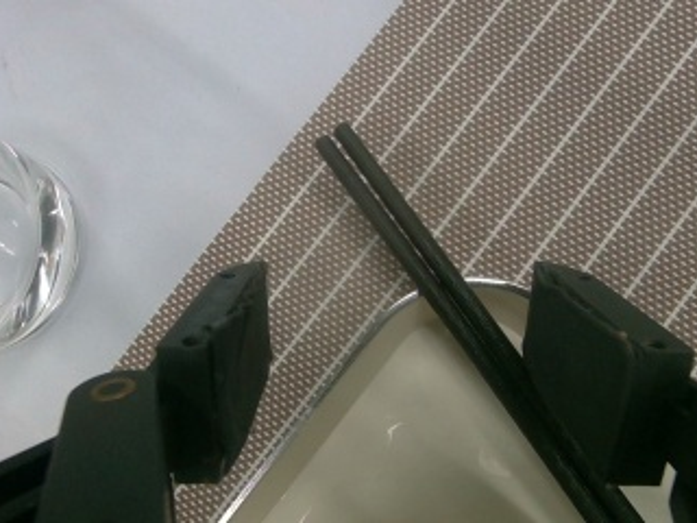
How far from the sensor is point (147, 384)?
0.216 ft

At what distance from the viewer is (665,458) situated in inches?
2.69

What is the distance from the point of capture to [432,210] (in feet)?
0.45

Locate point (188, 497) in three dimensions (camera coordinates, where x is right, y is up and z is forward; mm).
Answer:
(-44, -65, 130)

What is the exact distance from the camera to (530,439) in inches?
4.51

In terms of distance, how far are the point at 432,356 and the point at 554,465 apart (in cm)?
4.1

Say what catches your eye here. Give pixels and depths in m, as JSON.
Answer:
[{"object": "striped brown placemat", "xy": [654, 131], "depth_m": 0.132}, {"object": "small cream dish", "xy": [417, 434], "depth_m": 0.129}]

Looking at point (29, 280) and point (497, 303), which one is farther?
point (29, 280)

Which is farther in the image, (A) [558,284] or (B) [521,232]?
(B) [521,232]

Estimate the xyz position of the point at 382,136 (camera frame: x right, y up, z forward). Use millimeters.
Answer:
(10, 37, 139)

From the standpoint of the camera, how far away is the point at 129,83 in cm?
15.0

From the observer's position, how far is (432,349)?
131mm

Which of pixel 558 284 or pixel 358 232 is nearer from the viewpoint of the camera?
pixel 558 284

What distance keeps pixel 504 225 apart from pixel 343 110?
0.191 feet

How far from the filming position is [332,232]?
0.14 m

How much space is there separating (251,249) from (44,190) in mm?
69

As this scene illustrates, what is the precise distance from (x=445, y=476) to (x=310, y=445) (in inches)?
1.49

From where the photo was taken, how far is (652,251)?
12.8 centimetres
